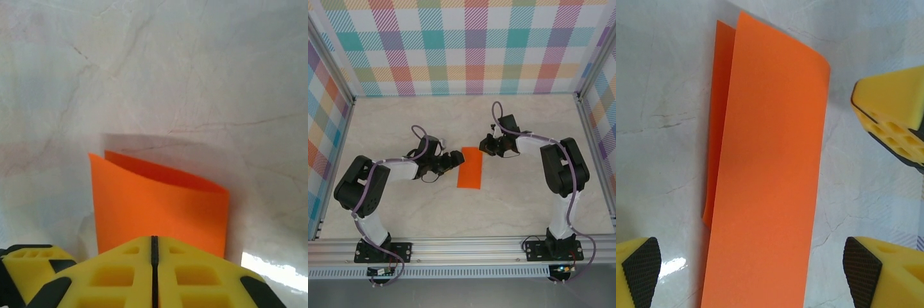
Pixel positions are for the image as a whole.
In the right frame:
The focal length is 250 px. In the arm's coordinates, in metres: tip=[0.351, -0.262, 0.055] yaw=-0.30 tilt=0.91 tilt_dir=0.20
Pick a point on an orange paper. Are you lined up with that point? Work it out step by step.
Orange paper: at (766, 167)
Where the gripper would land if it went straight down: (693, 227)
Error right in the image ≈ 0.045 m
Error up in the image ≈ 0.024 m
Image right, in the arm's axes = (cos(yaw), sin(yaw)) = (cos(-0.30), sin(-0.30)) = (0.955, -0.296)
Image up, in the arm's axes = (-sin(yaw), cos(yaw)) = (0.296, 0.955)
Move = error right × image right + error up × image up = 0.045 × (0.955, -0.296) + 0.024 × (0.296, 0.955) = (0.050, 0.010) m
New position = tip + move = (0.351, -0.262) + (0.050, 0.010) = (0.401, -0.252) m
Length of the move = √(0.050² + 0.010²) = 0.051 m
Lined up (within 0.02 m)? 0.051 ≥ 0.02, so no
